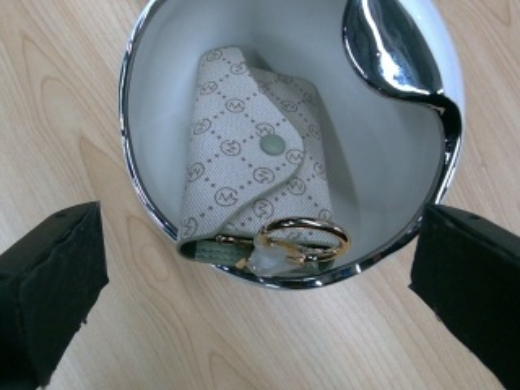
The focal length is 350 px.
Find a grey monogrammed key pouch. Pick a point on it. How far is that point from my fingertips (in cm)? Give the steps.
Where the fingertips would meet: at (254, 215), depth ≈ 11.2 cm
Grey monogrammed key pouch: at (257, 182), depth ≈ 13.5 cm
Ahead = object depth − fingertip depth = 13.5 − 11.2 = 2.3 cm
Right of the fingertips ≈ 0.3 cm
Down from the fingertips ≈ -1.1 cm
Straight-line distance = √(ahead² + right² + down²) = √(2.3² + 0.3² + (-1.1)²) = 2.6 cm
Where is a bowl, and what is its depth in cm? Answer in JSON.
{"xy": [385, 78], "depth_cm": 10.5}
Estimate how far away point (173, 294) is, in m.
0.21
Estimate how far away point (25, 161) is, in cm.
21.2
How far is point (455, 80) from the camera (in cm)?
10.7
